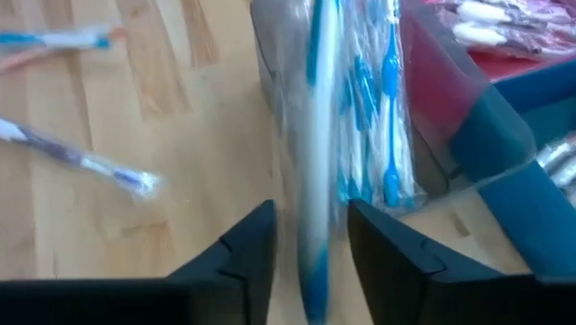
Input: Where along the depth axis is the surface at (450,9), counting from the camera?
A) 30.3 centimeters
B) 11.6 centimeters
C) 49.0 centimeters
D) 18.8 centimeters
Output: A)
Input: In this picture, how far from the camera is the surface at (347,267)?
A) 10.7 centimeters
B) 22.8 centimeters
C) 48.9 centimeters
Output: B)
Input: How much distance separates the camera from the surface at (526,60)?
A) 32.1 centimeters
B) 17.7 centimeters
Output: A)
